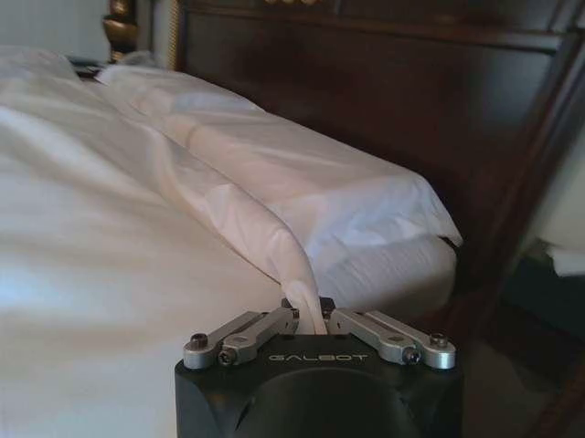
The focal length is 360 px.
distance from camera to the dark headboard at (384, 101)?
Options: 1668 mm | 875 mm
875 mm
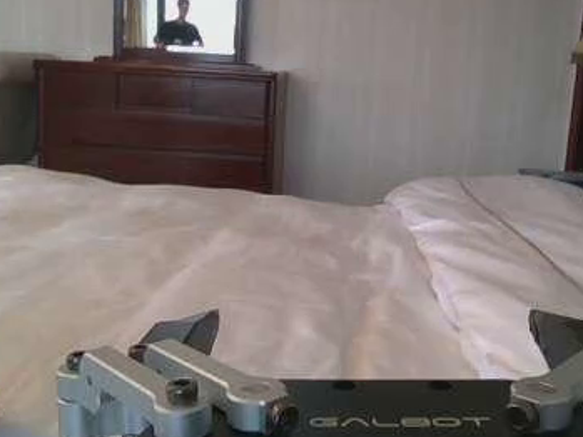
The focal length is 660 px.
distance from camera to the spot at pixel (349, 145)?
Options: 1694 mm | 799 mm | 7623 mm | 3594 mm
3594 mm
